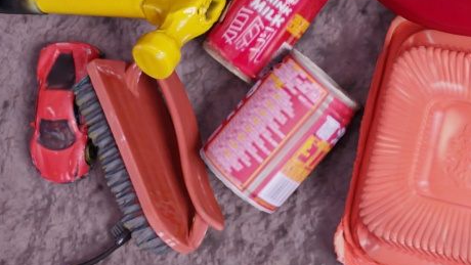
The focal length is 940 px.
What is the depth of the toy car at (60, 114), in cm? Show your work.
Edge pixels: (70, 41), (58, 183)
Actual size parallel to the image plane ≈ 10.6 cm
Size in pixels = √((70 - 58)² + (183 - 41)²) = 143 px
Distance from the camera = focal length · actual size / size in pixels = 940 · 10.6 / 143 = 69.7 cm
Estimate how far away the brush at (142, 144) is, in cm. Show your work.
Edge pixels: (111, 59), (187, 253)
Actual size parallel to the image plane ≈ 14.5 cm
Size in pixels = √((187 - 111)² + (253 - 59)²) = 208 px
Distance from the camera = focal length · actual size / size in pixels = 940 · 14.5 / 208 = 65.5 cm
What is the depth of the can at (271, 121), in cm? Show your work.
Edge pixels: (330, 76), (231, 190)
Actual size parallel to the image plane ≈ 10.0 cm
Size in pixels = √((330 - 231)² + (190 - 76)²) = 151 px
Distance from the camera = focal length · actual size / size in pixels = 940 · 10.0 / 151 = 62.3 cm
